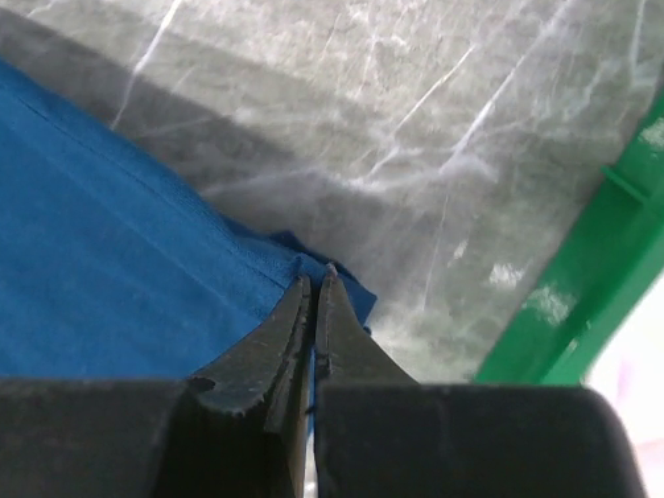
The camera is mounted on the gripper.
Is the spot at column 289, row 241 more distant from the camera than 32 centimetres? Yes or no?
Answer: No
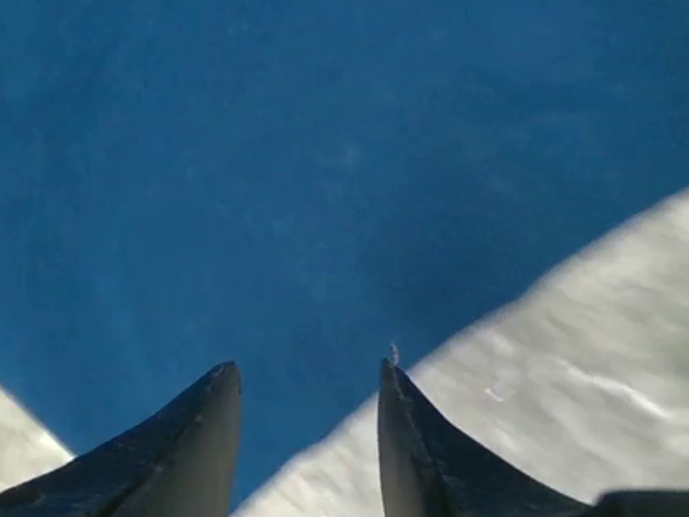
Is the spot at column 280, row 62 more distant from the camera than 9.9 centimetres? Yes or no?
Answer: Yes
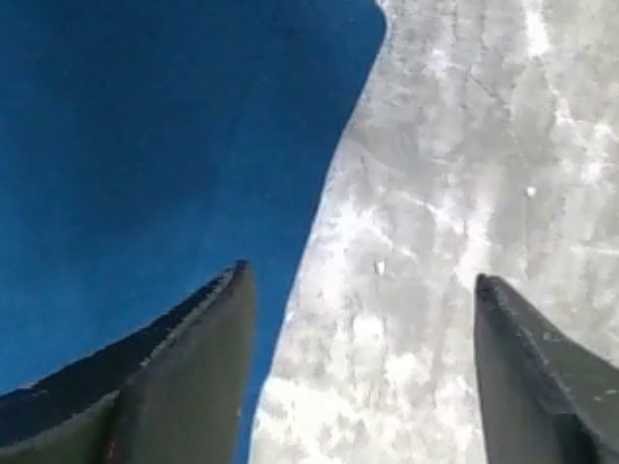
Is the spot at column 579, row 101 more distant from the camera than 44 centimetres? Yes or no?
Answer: No
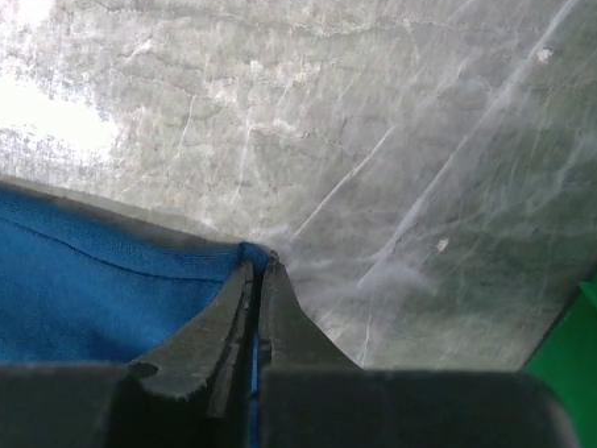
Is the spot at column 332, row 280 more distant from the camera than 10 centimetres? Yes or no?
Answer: Yes
